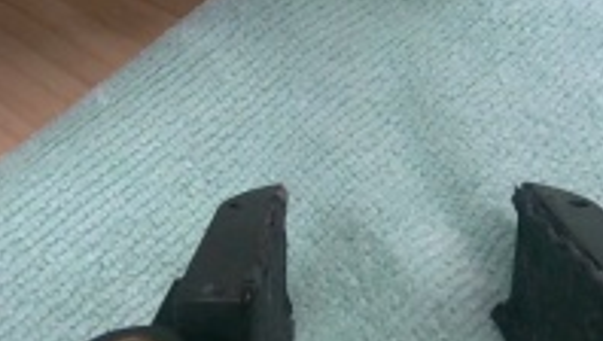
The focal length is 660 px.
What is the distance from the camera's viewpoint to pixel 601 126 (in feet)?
0.356

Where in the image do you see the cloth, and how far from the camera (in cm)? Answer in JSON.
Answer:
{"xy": [403, 92], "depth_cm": 12.2}

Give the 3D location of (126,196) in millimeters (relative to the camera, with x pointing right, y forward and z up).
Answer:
(-30, 115, -5)

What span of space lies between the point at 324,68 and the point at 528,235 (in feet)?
0.187

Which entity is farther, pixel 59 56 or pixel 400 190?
pixel 59 56

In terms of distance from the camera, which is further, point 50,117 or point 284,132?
point 50,117

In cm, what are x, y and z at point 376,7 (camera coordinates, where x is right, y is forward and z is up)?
(1.6, 13.9, 3.4)

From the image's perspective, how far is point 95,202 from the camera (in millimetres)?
116

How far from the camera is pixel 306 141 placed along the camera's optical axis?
0.387 feet

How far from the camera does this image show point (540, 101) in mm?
115

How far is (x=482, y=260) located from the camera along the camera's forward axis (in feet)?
0.320

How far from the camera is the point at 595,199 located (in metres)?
0.100

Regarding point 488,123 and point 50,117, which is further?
point 50,117

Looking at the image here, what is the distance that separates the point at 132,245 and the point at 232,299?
0.044 m

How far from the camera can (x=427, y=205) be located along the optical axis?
0.342ft

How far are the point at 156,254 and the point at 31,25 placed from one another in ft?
0.294

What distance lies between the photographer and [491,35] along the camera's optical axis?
0.128m

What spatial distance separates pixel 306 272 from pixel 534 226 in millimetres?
34
